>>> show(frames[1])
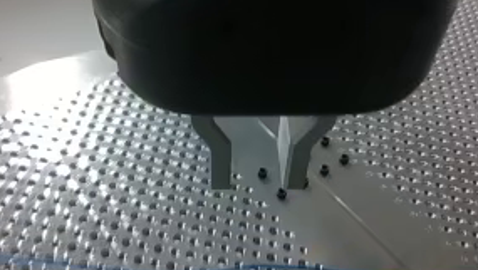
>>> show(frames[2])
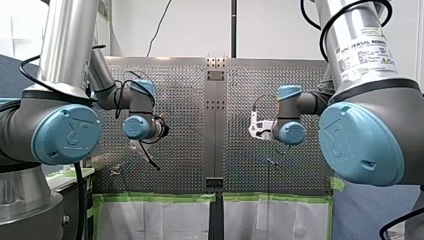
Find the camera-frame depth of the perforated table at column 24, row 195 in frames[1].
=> That's 45.0 centimeters.
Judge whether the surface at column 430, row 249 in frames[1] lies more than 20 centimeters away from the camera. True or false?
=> true
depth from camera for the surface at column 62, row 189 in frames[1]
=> The depth is 46.4 centimeters.
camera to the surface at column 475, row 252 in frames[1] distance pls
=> It's about 48.9 centimeters away.
